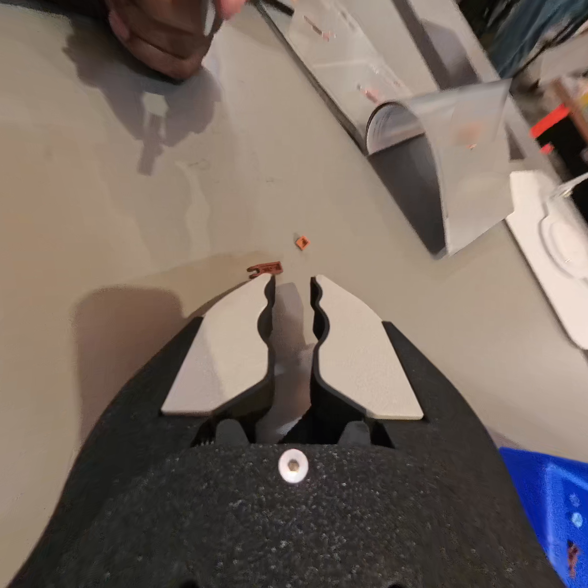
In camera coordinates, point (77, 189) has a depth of 14 centimetres.
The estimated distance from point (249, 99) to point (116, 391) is 23 centimetres.
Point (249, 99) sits 21 centimetres from the camera.
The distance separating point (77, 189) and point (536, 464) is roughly 30 centimetres.
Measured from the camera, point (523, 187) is 33 centimetres away.
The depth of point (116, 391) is 12 centimetres.
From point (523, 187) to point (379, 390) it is 42 centimetres.
